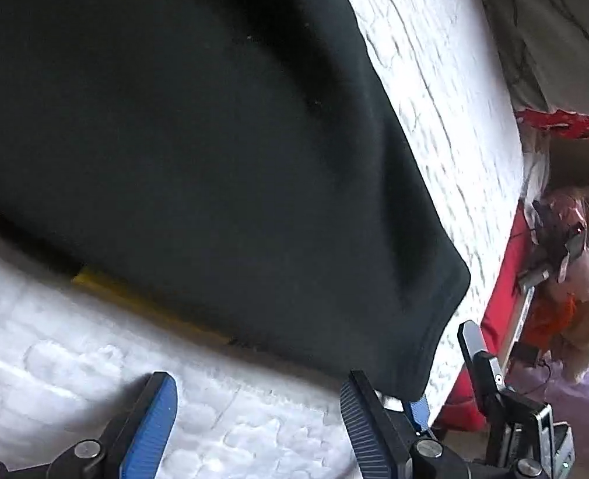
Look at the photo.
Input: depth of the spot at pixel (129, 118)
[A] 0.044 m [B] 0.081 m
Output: B
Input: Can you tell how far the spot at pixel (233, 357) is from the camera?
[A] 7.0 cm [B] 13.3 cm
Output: B
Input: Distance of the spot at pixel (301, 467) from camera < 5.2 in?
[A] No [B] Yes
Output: A
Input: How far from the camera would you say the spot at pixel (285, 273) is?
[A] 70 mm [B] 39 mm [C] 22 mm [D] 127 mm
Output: D
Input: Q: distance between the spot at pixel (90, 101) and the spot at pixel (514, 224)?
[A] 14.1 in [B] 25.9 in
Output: B
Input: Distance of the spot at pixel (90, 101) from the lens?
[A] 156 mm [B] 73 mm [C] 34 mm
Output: B
